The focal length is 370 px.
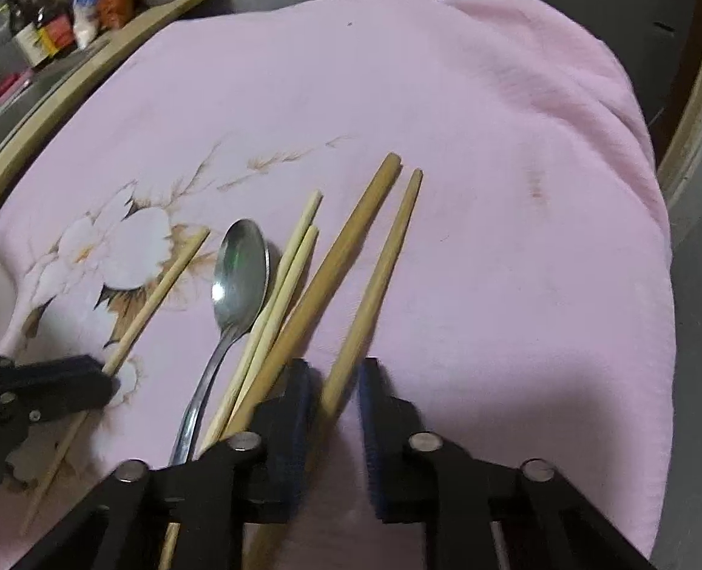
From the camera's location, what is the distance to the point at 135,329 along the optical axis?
149 mm

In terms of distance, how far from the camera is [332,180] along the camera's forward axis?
0.559 feet

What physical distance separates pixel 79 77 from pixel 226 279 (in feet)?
1.61

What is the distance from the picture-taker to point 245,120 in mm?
203

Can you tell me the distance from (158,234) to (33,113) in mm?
451

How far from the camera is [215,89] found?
0.23m

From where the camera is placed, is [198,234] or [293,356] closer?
[293,356]

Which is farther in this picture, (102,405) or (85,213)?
(85,213)

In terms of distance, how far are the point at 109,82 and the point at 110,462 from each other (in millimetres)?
378

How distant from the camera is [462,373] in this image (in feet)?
0.39

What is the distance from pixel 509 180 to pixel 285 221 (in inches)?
4.02

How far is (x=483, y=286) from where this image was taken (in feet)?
0.43

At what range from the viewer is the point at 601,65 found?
0.547 feet

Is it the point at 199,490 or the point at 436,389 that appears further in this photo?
the point at 436,389

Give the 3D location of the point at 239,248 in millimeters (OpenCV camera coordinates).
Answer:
(-44, -14, 142)

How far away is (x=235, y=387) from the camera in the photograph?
0.421 feet

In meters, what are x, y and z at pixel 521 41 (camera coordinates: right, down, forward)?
(0.115, -0.157, 0.187)
